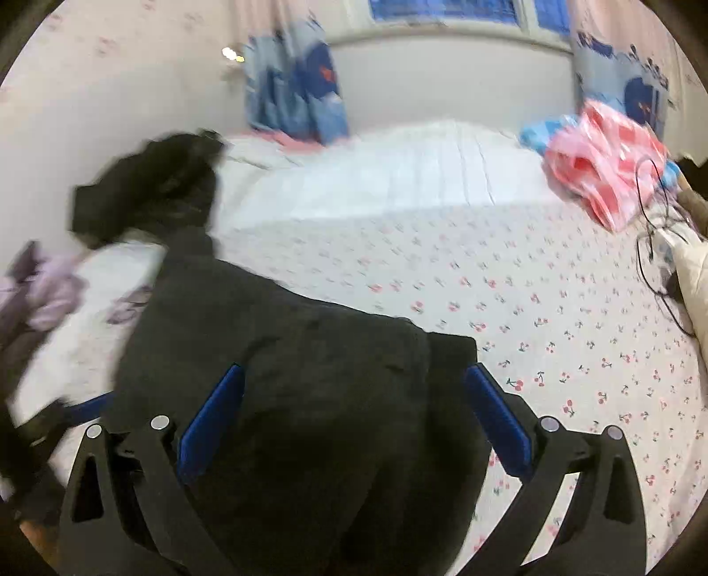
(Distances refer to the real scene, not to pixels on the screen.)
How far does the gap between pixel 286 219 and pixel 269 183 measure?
0.641ft

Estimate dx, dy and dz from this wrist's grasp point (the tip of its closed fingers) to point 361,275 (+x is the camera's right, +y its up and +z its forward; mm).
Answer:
(15, 55, 260)

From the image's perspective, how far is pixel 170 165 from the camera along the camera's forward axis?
0.518 m

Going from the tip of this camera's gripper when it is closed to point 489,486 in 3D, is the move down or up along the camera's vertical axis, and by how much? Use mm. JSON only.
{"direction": "down", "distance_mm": 132}

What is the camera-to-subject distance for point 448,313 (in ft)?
1.018

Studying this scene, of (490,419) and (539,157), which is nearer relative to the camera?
(490,419)

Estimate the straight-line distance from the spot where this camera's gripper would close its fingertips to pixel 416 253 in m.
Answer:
0.306

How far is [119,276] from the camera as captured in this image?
41.9 centimetres

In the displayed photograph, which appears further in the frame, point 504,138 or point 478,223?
point 504,138

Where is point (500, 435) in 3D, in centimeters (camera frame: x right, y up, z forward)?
(5.3, -5.2, 7.4)

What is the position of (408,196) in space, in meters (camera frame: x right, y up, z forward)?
(0.122, 0.192, 0.539)

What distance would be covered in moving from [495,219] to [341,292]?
31.9cm

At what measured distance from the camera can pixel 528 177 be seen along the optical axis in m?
0.495

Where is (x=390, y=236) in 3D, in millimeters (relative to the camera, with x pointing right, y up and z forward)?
(68, 87, 451)

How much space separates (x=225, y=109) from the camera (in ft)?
2.882

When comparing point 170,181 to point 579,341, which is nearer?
point 579,341

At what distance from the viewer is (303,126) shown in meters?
0.821

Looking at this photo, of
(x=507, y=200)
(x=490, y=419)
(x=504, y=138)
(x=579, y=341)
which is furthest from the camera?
(x=504, y=138)

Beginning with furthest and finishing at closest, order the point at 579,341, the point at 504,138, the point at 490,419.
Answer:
the point at 504,138 → the point at 579,341 → the point at 490,419

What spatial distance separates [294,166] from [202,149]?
26.7 cm

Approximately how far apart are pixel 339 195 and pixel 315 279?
0.878 ft

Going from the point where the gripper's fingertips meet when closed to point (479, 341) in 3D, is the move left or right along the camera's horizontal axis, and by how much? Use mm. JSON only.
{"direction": "right", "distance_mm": 143}

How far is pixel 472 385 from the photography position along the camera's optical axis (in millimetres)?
102

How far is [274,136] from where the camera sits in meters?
0.775

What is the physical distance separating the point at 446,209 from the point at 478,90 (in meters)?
0.633

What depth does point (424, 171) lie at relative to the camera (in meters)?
0.577

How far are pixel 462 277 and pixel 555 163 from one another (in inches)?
18.71
